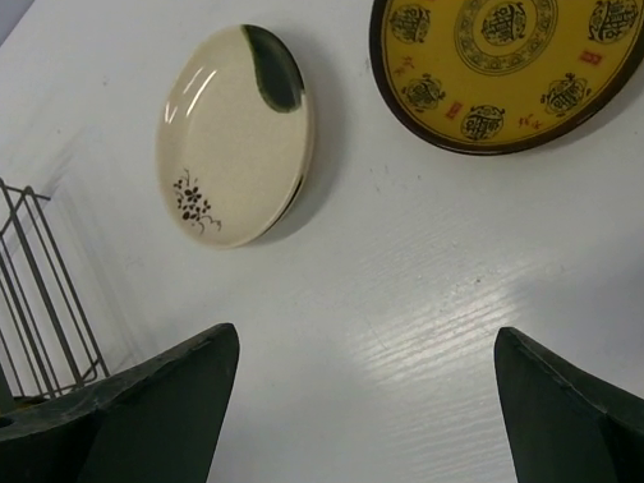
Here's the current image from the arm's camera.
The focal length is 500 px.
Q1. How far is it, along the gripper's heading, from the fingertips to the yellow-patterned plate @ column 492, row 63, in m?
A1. 0.181 m forward.

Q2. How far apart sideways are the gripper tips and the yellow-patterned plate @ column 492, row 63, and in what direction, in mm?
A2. Roughly 68 mm right.

